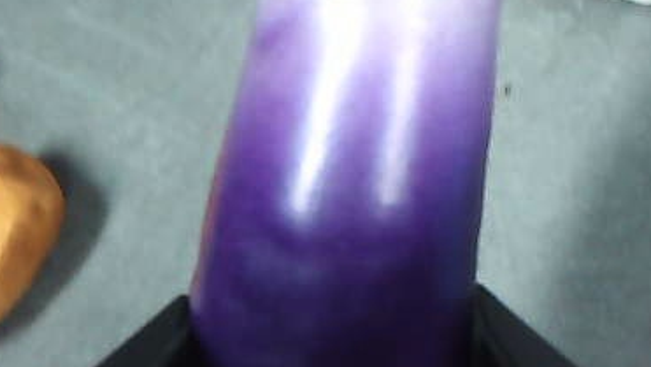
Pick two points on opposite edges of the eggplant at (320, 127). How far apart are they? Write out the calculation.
Actual span ~ 3.2 cm
Edges: (230, 122), (486, 137)
Span in pixels = sqrt((486 - 230)**2 + (137 - 122)**2) = 256 px
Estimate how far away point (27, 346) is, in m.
0.342
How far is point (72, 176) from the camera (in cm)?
37.1
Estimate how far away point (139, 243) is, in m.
0.354
